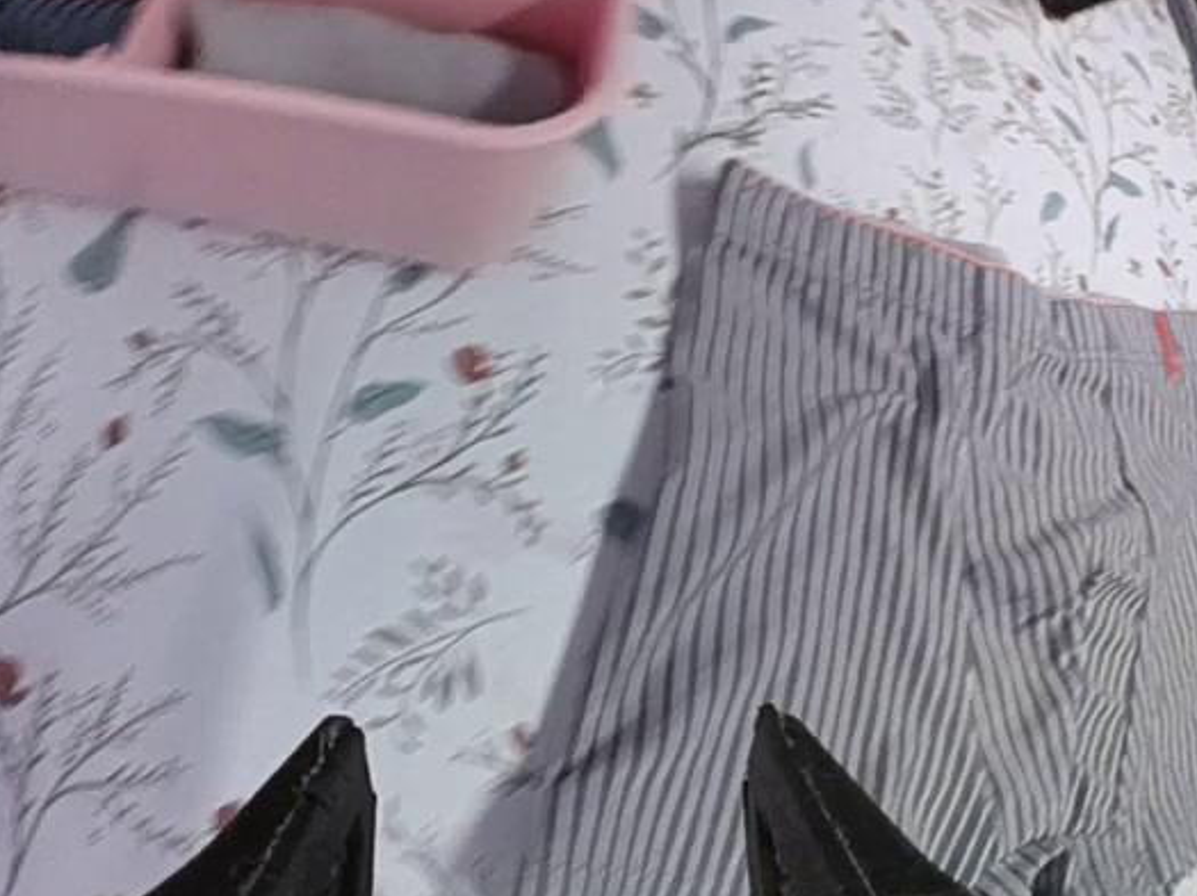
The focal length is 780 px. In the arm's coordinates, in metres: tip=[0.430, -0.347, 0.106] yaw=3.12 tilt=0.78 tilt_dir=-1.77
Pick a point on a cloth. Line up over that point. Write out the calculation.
Cloth: at (334, 51)
Where the gripper would land: (493, 682)
Offset right in the picture ≈ -0.049 m
Offset up in the picture ≈ 0.147 m
Picture right, in the arm's axes = (cos(yaw), sin(yaw)) = (cos(3.12), sin(3.12)) = (-1.000, 0.022)
Picture up, in the arm's axes = (-sin(yaw), cos(yaw)) = (-0.022, -1.000)
Move = offset right × picture right + offset up × picture up = -0.049 × (-1.000, 0.022) + 0.147 × (-0.022, -1.000) = (0.046, -0.148) m
Goal = tip + move = (0.430, -0.347) + (0.046, -0.148) = (0.476, -0.495) m
Distance to move = √(0.046² + (-0.148)²) = 0.155 m
Already lined up (within 0.02 m)? 0.155 ≥ 0.02, so no
